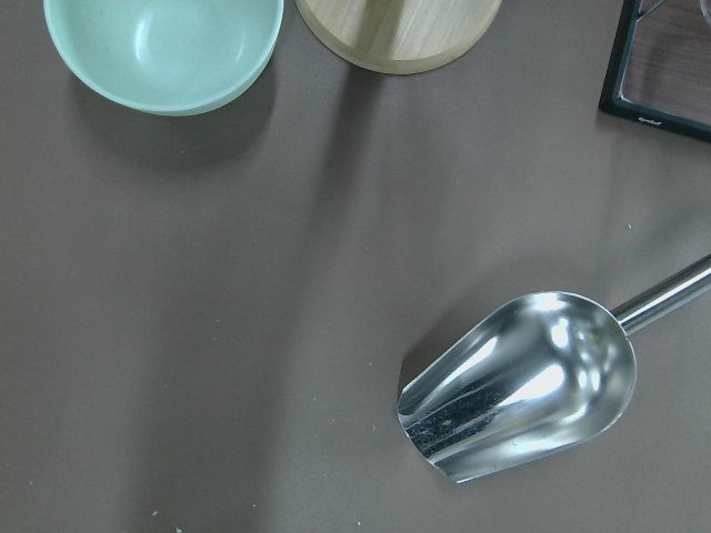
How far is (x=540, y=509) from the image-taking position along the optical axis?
1.145 ft

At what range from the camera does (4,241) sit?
33.6 cm

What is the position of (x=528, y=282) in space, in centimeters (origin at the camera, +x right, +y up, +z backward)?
(11.8, -1.2, -35.5)

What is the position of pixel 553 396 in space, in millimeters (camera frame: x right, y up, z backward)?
(126, -85, -329)

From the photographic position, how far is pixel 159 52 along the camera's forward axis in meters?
0.338

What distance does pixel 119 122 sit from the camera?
0.343 meters

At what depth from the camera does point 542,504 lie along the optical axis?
34.9 cm

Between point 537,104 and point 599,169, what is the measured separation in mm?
63

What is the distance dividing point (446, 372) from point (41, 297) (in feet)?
0.882

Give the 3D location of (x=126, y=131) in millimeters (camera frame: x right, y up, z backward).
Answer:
(-154, 89, -343)

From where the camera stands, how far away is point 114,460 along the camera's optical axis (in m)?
0.336

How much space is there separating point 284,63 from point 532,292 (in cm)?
23.1

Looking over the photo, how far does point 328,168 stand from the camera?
0.349 m

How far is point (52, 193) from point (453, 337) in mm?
284

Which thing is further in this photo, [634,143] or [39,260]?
[634,143]

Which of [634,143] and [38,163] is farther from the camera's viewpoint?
[634,143]

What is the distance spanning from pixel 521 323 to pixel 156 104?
0.874ft

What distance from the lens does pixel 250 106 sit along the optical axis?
34.8 centimetres

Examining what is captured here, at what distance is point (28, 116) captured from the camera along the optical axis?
0.340 meters

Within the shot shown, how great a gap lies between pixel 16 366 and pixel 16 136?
0.499ft
